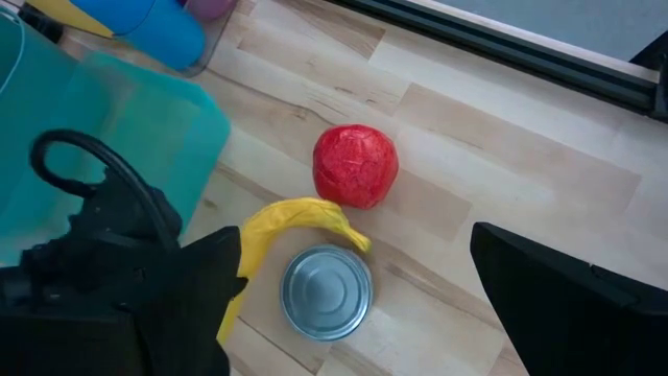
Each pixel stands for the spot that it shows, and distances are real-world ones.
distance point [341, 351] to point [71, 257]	23.8 cm
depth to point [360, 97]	37.0 cm
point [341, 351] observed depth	32.5 cm
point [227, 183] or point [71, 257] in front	Point [71, 257]
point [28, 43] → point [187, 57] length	15.1 cm
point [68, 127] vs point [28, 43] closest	Point [28, 43]
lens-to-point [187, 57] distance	41.5 cm
